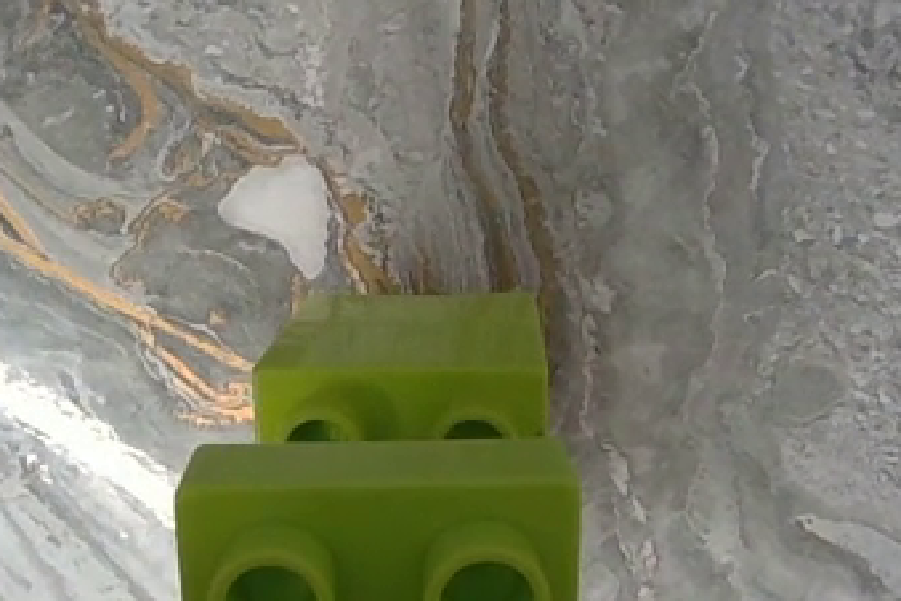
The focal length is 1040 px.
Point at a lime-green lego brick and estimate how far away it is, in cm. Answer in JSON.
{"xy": [365, 368], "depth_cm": 11.2}
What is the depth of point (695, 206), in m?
0.176
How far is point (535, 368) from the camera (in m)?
0.111
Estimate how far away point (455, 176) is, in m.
0.179
